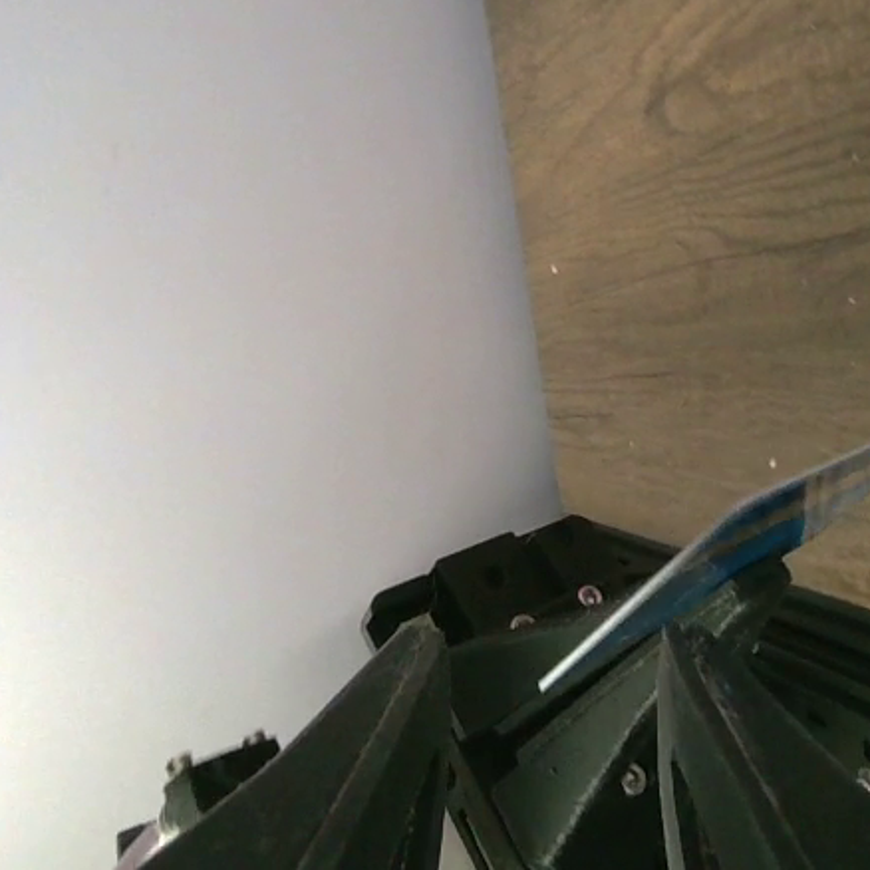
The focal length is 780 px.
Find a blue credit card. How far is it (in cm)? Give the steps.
Position in the image: (777, 521)
Edge pixels: (745, 502), (776, 555)
Size in the image = sqrt((776 - 745)**2 + (555 - 502)**2) = 61 px
Real size ~ 1.1 cm
Distance from the camera = focal length * real size / size in the image = 780 * 1.1 / 61 = 14.1 cm
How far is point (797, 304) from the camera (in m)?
0.389
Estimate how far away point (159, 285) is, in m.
0.592
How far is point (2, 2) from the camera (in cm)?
54.8
